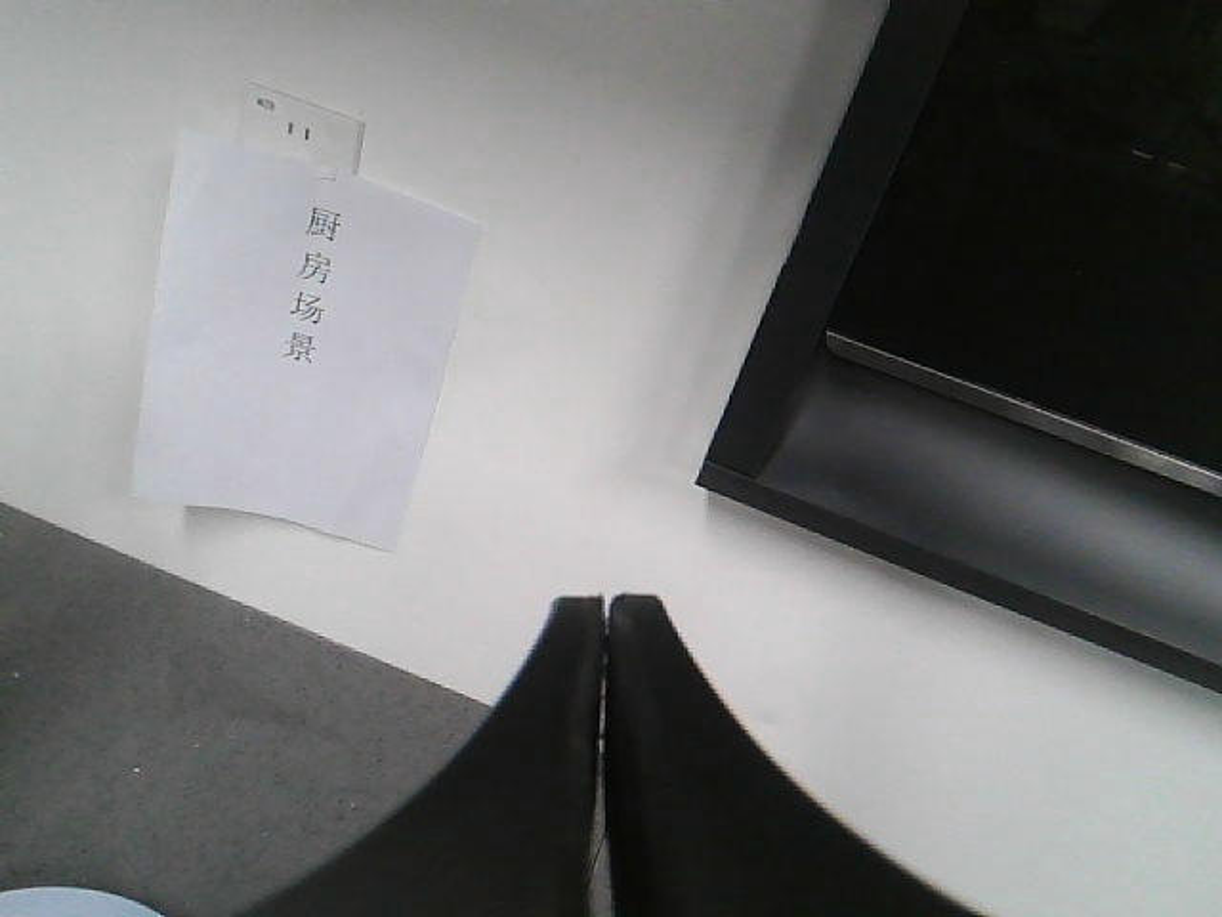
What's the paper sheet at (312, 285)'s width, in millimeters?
204 millimeters

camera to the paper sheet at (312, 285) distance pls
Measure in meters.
0.684 meters

